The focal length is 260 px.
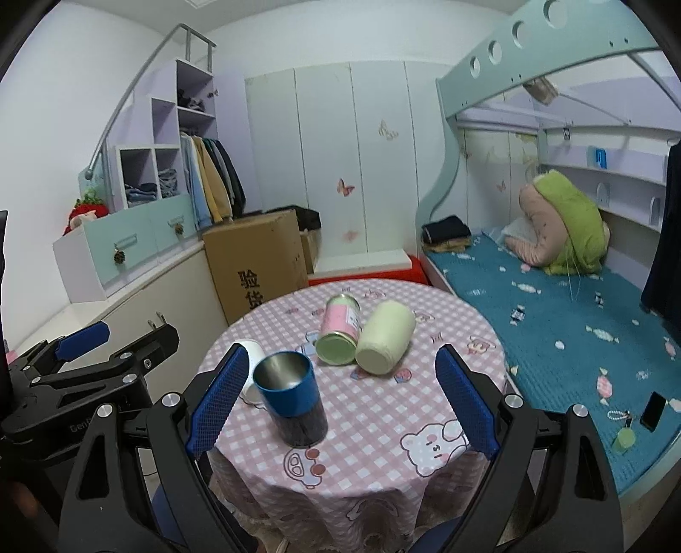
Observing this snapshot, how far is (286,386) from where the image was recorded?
262mm

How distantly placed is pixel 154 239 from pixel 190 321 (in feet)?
1.378

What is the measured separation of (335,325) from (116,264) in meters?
0.922

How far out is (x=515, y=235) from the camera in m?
1.414

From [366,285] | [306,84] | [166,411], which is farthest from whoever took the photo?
[306,84]

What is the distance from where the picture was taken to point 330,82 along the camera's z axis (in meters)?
1.482

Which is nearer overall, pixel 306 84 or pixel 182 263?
pixel 182 263

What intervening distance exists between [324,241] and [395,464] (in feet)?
5.784

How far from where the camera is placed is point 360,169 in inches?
67.89

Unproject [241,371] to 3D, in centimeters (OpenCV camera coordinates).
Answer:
(-4.4, 4.3, 10.6)

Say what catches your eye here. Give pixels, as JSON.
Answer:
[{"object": "phone", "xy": [653, 411]}, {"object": "teal blanket", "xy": [566, 323]}]

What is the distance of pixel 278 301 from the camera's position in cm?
67.1

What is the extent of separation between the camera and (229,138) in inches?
61.72

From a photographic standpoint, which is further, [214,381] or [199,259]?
[199,259]

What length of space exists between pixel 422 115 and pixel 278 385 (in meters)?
1.910

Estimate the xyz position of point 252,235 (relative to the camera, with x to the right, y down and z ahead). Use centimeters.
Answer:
(-40.8, -19.5, 117.8)

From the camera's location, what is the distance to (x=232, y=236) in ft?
3.887

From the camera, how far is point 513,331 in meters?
0.795
